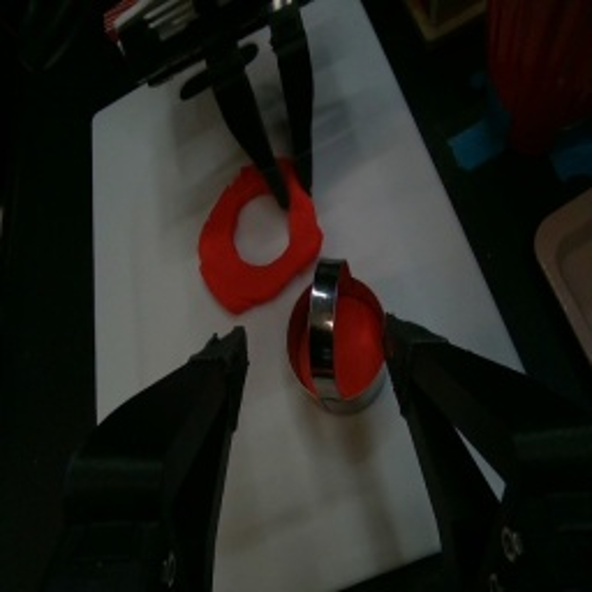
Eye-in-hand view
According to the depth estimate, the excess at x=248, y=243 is 265 millimeters from the camera.
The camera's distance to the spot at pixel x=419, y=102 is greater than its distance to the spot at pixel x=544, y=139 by 52 millimeters.
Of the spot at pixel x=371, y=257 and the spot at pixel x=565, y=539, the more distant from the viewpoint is the spot at pixel x=371, y=257.
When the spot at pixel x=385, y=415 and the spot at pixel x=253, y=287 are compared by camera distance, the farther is the spot at pixel x=253, y=287.
